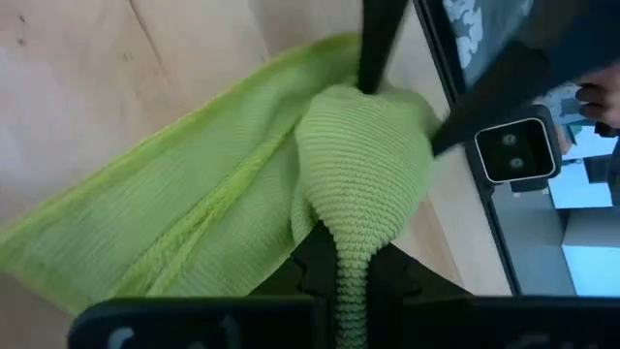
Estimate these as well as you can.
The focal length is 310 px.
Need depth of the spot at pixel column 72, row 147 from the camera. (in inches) 3.4
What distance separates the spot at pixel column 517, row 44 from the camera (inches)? 3.8
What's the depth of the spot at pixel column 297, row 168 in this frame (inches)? 5.2
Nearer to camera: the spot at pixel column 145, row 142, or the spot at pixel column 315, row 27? spot at pixel column 145, row 142
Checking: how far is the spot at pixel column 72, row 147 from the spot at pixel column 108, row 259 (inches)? 1.3
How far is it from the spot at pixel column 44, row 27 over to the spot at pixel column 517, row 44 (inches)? 5.4
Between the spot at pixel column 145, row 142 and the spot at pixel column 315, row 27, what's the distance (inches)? 4.0
